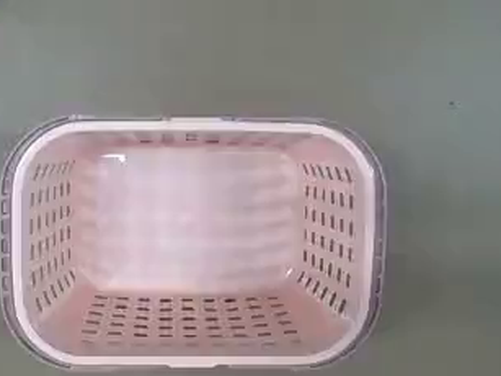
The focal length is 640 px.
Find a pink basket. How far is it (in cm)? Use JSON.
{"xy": [170, 242], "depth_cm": 66.6}
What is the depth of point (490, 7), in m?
0.653
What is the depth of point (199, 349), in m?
0.531
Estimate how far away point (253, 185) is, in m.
0.659
